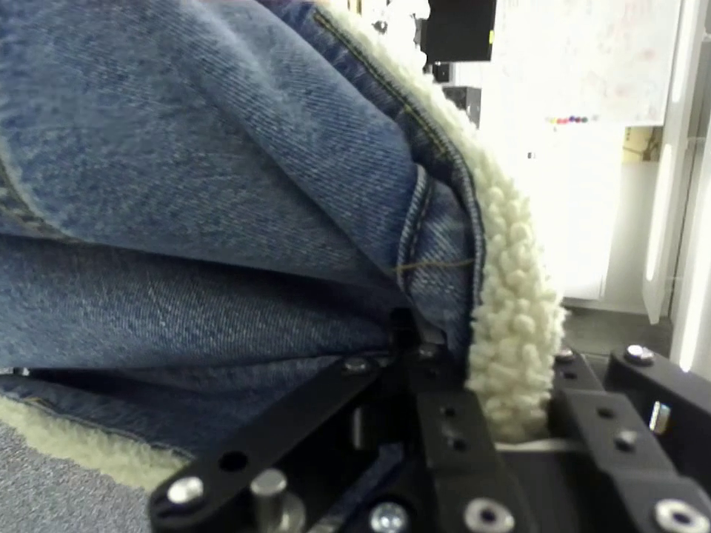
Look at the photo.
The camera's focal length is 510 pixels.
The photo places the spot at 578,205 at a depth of 6.28 m.
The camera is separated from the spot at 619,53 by 2.37 m.
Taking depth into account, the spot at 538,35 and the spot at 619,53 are 0.37 m apart.
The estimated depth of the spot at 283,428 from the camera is 0.10 m.
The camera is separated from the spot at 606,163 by 5.99 m.
